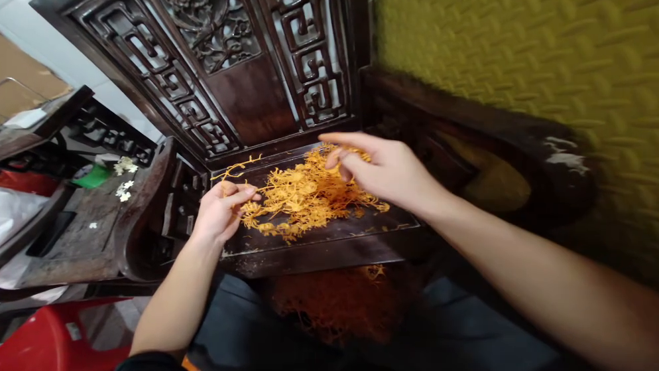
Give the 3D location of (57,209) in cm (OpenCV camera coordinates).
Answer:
(-80.8, 9.7, 38.9)

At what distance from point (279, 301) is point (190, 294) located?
0.539 metres

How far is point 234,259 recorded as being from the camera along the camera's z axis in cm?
47.5

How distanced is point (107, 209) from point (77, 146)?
1.126 ft

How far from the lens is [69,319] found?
1.335 ft

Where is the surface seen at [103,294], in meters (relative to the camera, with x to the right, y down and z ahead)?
(-0.726, 0.486, 0.471)

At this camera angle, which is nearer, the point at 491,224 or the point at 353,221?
the point at 491,224

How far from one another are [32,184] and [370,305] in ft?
3.895

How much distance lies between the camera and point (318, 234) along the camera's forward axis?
52.5 centimetres

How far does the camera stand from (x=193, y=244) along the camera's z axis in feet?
0.812

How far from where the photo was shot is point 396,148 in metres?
0.255

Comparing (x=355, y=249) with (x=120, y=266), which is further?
(x=355, y=249)

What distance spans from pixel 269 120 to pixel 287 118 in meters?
0.052

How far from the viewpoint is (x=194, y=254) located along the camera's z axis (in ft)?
0.809

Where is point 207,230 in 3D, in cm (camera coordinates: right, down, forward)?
(-16.5, 8.5, 25.3)

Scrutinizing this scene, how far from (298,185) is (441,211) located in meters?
0.174

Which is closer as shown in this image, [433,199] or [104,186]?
[433,199]

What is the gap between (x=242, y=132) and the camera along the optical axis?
1.935 feet

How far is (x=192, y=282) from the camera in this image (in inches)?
9.69

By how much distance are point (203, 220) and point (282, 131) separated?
0.477 metres

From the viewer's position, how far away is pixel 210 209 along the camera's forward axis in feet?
0.843
